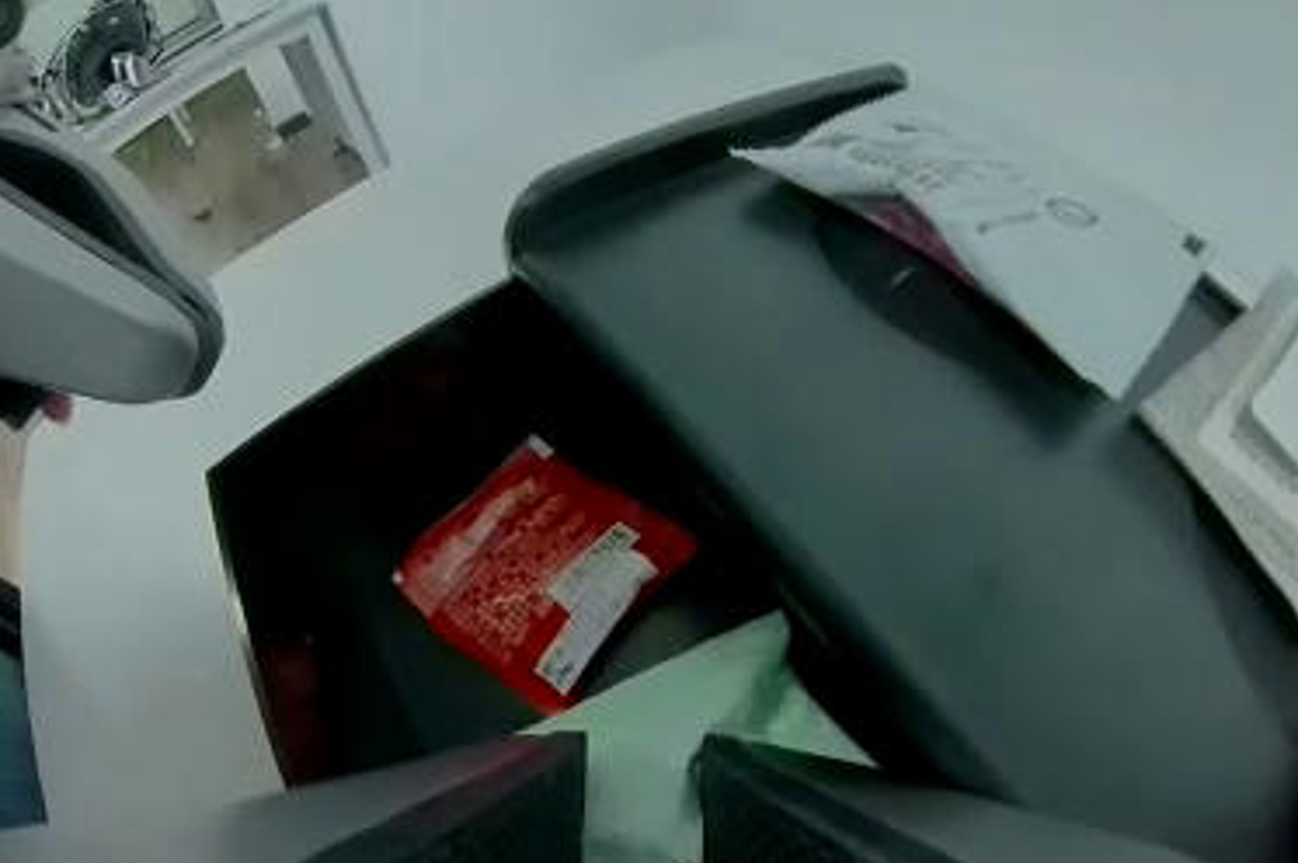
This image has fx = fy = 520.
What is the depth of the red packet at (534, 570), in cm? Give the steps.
Actual size ≈ 5.7 cm
Edges: (466, 651), (608, 485)
Apparent size = sqrt((608 - 466)^2 + (651 - 485)^2) = 218 px
Depth = focal length * actual size / apparent size = 520 * 5.7 / 218 = 13.6 cm
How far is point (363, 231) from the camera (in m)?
0.254
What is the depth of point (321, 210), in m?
0.275
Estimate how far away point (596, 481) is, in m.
0.140
